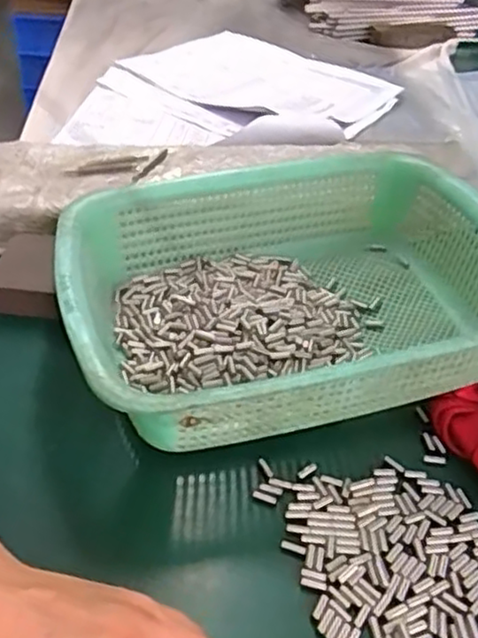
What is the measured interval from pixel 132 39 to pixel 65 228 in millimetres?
565

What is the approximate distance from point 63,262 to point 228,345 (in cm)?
11.6

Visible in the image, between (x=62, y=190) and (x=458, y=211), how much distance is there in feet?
1.017

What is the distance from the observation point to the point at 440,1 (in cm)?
108.6

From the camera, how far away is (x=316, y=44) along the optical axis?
1.004 metres

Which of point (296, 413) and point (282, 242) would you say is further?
point (282, 242)

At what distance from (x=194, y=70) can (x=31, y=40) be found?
1.219 m

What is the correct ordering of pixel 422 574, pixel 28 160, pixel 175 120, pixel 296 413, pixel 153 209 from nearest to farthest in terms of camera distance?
pixel 422 574 < pixel 296 413 < pixel 153 209 < pixel 28 160 < pixel 175 120

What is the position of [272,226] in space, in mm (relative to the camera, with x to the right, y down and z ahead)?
(27, -74, 553)

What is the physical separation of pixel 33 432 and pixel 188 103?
19.13 inches

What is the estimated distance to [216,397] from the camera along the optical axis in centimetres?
35.5

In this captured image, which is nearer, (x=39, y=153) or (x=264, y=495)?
(x=264, y=495)

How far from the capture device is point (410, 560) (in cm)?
37.2

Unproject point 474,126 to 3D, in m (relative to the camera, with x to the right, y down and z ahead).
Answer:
(0.272, -0.222, 0.789)

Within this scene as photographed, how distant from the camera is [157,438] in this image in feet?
1.320

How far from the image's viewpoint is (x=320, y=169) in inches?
21.59

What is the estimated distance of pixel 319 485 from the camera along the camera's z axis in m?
0.406

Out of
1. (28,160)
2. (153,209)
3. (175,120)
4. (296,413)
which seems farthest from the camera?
(175,120)

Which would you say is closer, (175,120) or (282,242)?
(282,242)

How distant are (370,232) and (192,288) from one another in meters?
0.160

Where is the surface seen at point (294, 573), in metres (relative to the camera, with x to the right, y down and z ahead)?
(0.029, 0.133, 0.367)

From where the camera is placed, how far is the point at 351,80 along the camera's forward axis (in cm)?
85.9

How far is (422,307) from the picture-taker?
1.712 feet
